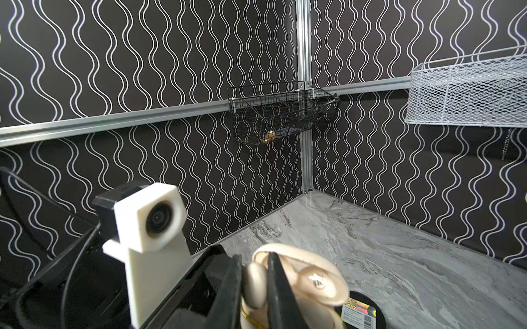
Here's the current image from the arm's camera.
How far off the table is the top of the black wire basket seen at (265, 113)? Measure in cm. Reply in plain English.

It reaches 42.0 cm.

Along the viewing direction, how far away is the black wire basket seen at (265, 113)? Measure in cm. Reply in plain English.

The depth is 67.2 cm.

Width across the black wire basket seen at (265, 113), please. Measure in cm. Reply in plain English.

I'd put it at 20.7 cm.

